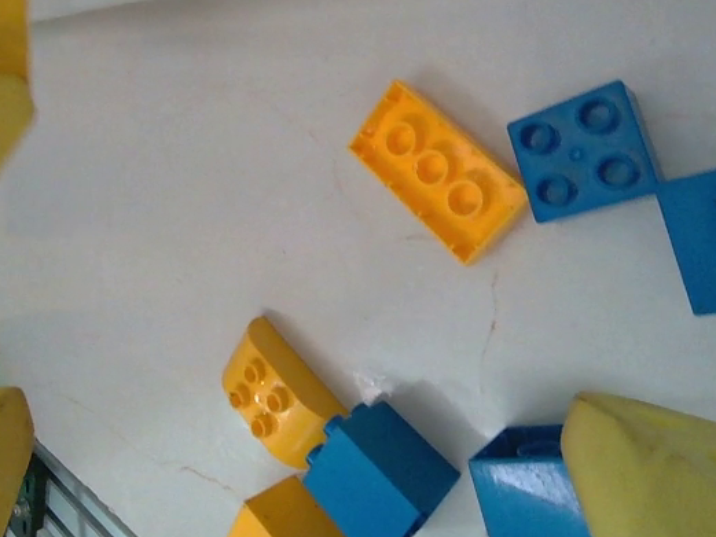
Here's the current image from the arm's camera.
**Question:** For the blue brick at (x=584, y=153), what's the left/right correction for the gripper?
[A] right by 78 mm [B] left by 78 mm
**Answer:** A

**Question:** Along the tool's pointing axis, how far past the tip is the blue brick at (x=584, y=153)?
[A] 243 mm [B] 132 mm [C] 71 mm
**Answer:** C

**Question:** Figure out if the end effector must move up or down in its own image frame to point at the blue brick at (x=584, y=153).
[A] down [B] up
**Answer:** B

